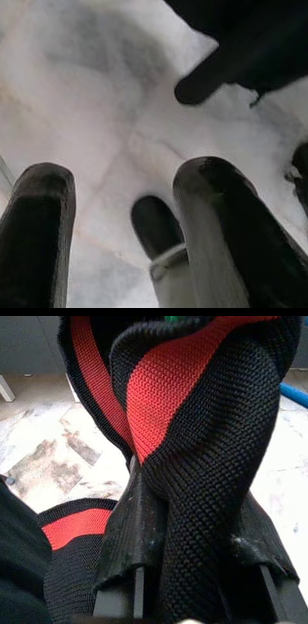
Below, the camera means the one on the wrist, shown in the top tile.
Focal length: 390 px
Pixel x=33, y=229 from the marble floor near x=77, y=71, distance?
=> 60.4 cm
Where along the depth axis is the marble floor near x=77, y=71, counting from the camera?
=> 63.9 cm
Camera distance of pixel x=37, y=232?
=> 6.3 cm
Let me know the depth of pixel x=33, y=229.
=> 6.4 cm
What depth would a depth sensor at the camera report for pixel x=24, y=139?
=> 62.8 cm
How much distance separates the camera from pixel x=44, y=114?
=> 63.2 cm
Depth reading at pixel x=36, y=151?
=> 63.0 cm
